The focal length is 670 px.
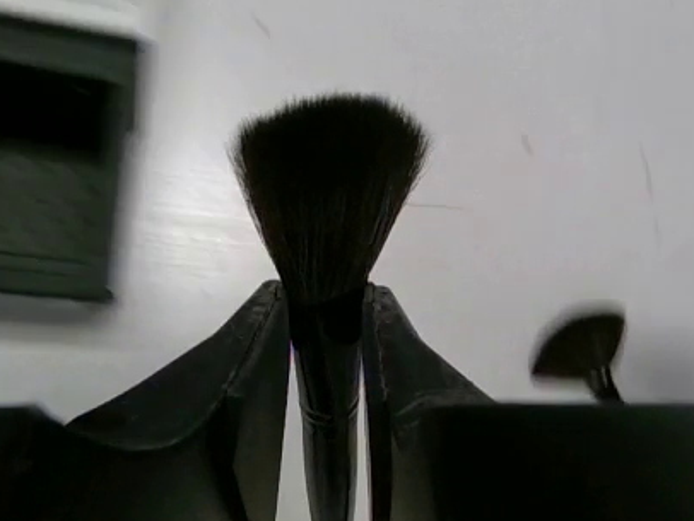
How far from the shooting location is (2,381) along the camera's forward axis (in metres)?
0.366

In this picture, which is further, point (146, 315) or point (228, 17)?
point (228, 17)

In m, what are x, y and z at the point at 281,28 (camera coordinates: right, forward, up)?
(-0.043, 0.427, 0.151)

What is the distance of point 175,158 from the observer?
0.401m

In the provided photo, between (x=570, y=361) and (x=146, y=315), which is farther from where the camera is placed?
(x=570, y=361)

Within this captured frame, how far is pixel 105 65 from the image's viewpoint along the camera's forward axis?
0.267m

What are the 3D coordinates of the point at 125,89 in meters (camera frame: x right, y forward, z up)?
(-0.091, 0.273, 0.070)

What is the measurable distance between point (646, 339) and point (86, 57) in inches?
16.86

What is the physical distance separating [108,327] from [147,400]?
0.326 meters

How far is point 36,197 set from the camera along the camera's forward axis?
1.200 feet

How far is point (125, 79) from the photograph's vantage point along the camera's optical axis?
272 millimetres

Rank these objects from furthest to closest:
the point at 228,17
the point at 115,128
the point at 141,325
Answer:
the point at 228,17, the point at 141,325, the point at 115,128

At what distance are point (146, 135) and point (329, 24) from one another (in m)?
0.141

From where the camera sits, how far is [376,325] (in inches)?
4.39

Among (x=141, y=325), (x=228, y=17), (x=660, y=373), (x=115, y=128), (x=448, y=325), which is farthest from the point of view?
(x=660, y=373)

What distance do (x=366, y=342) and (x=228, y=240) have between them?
0.310 m

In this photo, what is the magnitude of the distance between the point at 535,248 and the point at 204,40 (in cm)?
26.6

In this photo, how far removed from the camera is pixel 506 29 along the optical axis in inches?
18.92

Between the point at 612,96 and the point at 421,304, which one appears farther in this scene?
the point at 612,96

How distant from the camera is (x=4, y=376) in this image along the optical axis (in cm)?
36.6

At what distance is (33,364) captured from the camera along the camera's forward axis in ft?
1.218

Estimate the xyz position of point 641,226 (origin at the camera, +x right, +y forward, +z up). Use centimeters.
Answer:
(22.4, 50.7, 2.6)

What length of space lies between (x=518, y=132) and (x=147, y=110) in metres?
0.256
